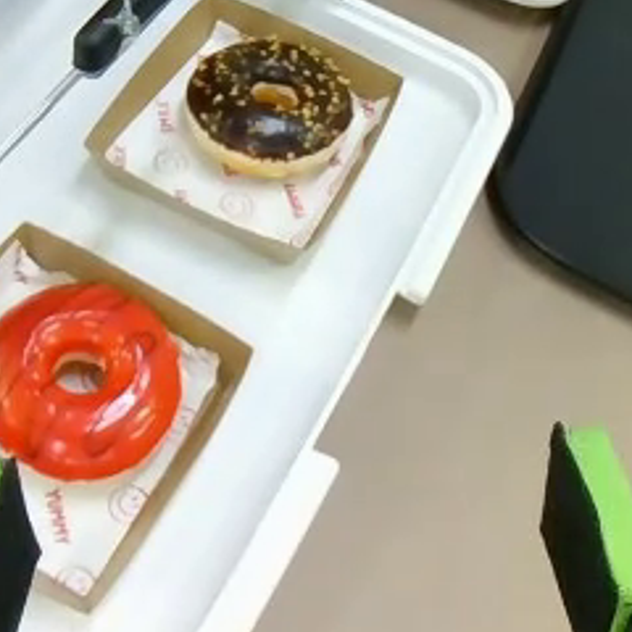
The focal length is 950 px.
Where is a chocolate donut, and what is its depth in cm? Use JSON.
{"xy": [269, 104], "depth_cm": 51.9}
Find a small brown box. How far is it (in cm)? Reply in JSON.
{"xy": [46, 248], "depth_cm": 45.7}
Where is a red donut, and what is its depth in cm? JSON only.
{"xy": [69, 433], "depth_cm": 38.5}
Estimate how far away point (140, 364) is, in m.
0.406
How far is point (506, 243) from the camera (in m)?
0.519
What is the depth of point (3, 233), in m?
0.491
